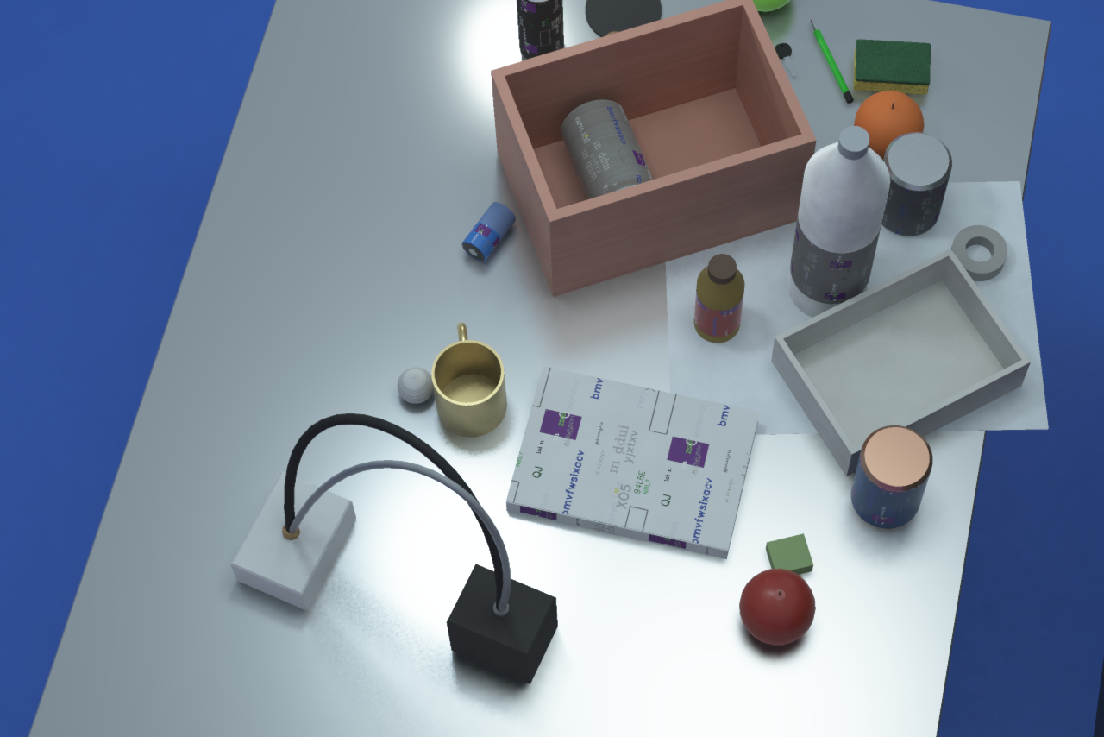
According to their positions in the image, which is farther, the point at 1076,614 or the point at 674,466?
the point at 1076,614

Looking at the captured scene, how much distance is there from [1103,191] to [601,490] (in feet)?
4.386

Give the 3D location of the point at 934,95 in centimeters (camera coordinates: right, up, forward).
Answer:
(44.4, 31.7, 264.9)

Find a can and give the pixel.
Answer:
(915, 183)

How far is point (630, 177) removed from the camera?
2491 millimetres

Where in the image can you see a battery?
[488, 231]

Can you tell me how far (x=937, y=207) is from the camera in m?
2.526

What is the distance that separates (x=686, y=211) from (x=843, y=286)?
18.8 cm

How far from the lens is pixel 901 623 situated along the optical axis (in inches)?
93.28

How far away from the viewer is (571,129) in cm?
255.3

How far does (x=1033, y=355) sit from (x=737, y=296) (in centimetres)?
34.2

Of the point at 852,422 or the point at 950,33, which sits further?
the point at 950,33

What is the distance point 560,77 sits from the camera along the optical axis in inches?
98.85

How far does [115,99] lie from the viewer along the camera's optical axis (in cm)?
353.8

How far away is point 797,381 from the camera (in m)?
2.449

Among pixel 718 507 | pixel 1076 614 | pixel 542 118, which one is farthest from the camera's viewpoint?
pixel 1076 614

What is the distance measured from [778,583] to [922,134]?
53.8cm

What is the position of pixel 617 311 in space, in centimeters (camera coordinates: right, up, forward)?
(7.2, 6.3, 253.5)

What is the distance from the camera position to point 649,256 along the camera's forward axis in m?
2.536
